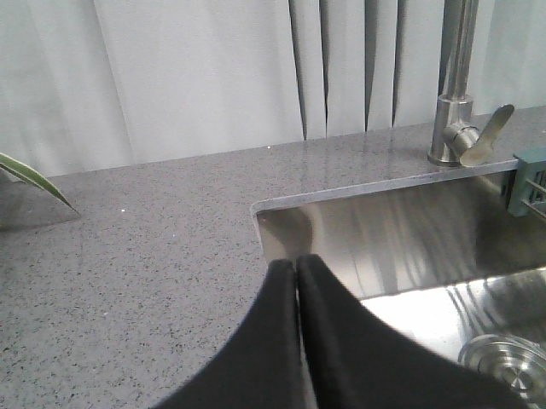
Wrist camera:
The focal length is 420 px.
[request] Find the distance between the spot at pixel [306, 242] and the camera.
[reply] approx. 561 mm
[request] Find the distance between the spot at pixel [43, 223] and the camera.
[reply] approx. 547 mm
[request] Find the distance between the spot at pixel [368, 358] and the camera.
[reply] approx. 65 mm
